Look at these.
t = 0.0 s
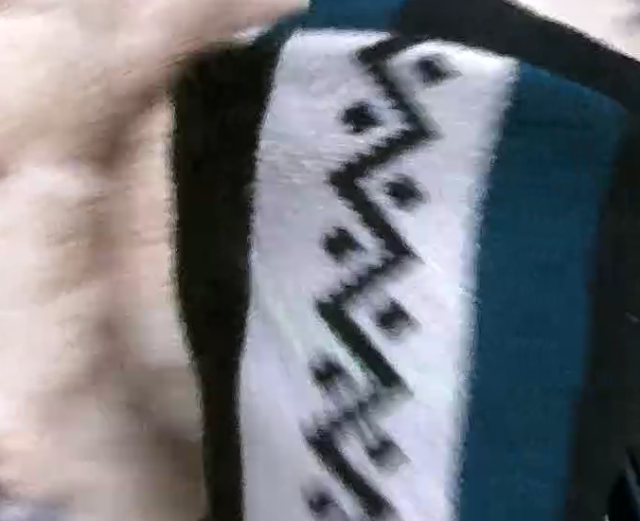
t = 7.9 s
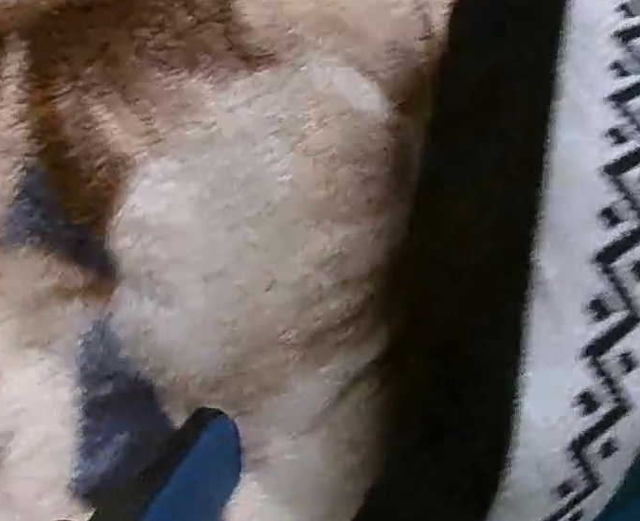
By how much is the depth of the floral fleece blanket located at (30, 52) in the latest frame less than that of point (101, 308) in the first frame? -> 5.9 centimetres
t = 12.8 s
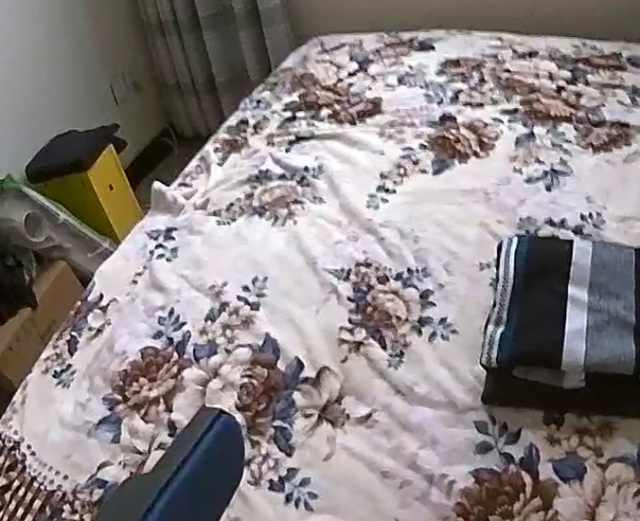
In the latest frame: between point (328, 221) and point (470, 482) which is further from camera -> point (328, 221)
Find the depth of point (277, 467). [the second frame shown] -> 9.8 centimetres
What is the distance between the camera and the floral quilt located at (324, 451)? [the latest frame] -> 71.2 centimetres
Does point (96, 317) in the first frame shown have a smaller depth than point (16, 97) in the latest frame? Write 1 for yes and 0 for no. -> 1
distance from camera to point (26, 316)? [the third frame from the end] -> 14.1 centimetres
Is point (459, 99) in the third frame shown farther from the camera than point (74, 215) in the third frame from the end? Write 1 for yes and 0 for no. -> 1
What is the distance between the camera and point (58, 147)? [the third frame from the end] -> 14.3 centimetres
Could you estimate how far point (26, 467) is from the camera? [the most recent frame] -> 78.8 centimetres
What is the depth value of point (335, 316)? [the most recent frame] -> 87.9 centimetres
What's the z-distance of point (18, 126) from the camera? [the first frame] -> 13.8 centimetres
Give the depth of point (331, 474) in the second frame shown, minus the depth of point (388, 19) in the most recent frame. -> -172.6 centimetres
